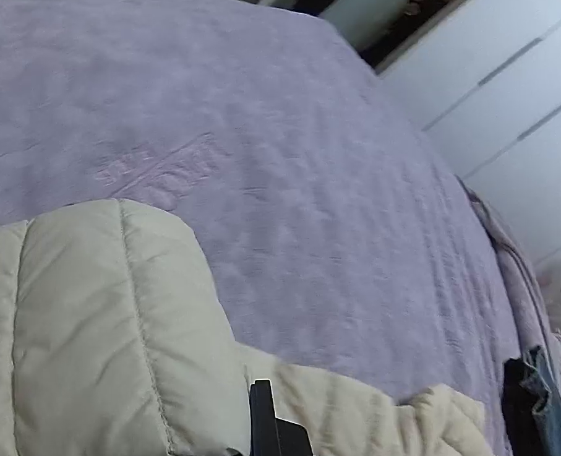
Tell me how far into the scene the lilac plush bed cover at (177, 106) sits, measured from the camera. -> About 34.3 cm
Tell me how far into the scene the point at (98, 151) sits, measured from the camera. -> About 24.5 cm
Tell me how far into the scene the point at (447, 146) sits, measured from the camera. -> About 199.7 cm
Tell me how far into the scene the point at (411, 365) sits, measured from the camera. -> About 39.2 cm
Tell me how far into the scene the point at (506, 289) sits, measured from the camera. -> About 109.4 cm
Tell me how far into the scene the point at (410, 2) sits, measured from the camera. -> About 276.6 cm
